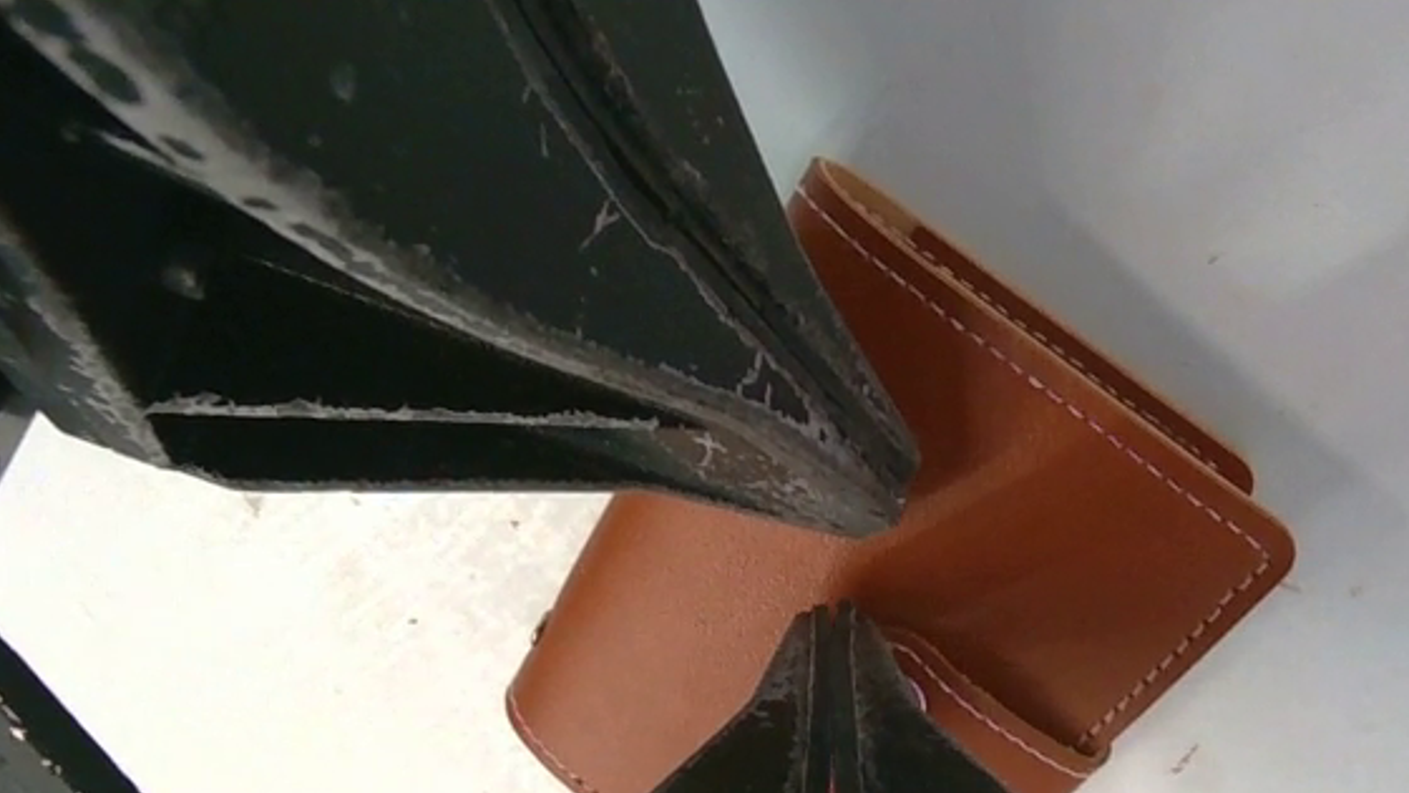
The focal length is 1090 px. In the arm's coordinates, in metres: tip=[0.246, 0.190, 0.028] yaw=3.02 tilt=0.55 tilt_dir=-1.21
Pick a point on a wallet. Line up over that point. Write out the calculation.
Wallet: pixel (1083, 550)
Going straight down, the gripper lands at: (869, 564)
Error right in the image ≈ 0.032 m
Error up in the image ≈ 0.015 m
Image right, in the arm's axes = (cos(yaw), sin(yaw)) = (cos(3.02), sin(3.02)) = (-0.993, 0.121)
Image up, in the arm's axes = (-sin(yaw), cos(yaw)) = (-0.121, -0.993)
Move = error right * image right + error up * image up = 0.032 * (-0.993, 0.121) + 0.015 * (-0.121, -0.993) = (-0.034, -0.011) m
Goal = tip + move = (0.246, 0.190) + (-0.034, -0.011) = (0.212, 0.179) m
Length of the move = sqrt((-0.034)^2 + (-0.011)^2) = 0.036 m
Lined up to begin with (within 0.02 m)? 0.036 >= 0.02, so no
